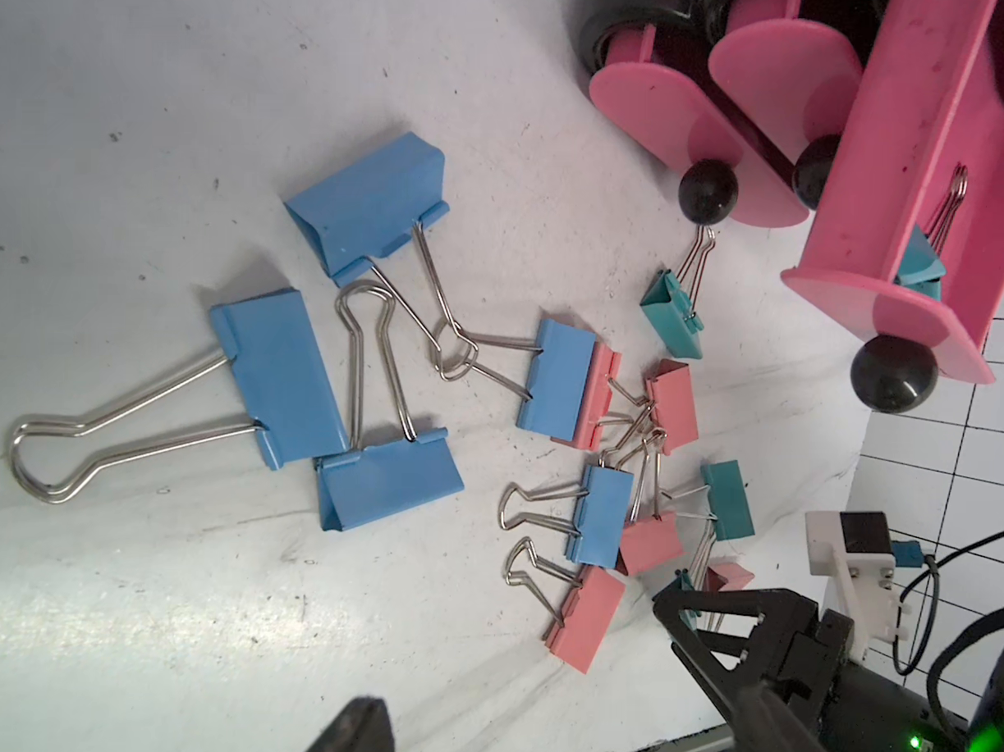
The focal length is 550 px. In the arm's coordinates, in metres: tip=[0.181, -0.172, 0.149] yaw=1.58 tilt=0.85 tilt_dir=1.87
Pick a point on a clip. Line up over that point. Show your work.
Clip: pixel (270, 351)
Going straight down, the gripper lands at: (246, 495)
Error right in the picture ≈ 0.007 m
Error up in the picture ≈ 0.045 m
Picture right, in the arm's axes = (cos(yaw), sin(yaw)) = (cos(1.58), sin(1.58)) = (-0.009, 1.000)
Picture up, in the arm's axes = (-sin(yaw), cos(yaw)) = (-1.000, -0.009)
Move = error right * picture right + error up * picture up = 0.007 * (-0.009, 1.000) + 0.045 * (-1.000, -0.009) = (-0.045, 0.007) m
Target = tip + move = (0.181, -0.172) + (-0.045, 0.007) = (0.136, -0.165) m
Length of the move = sqrt((-0.045)^2 + 0.007^2) = 0.046 m
Lined up already (within 0.02 m)? 0.046 >= 0.02, so no
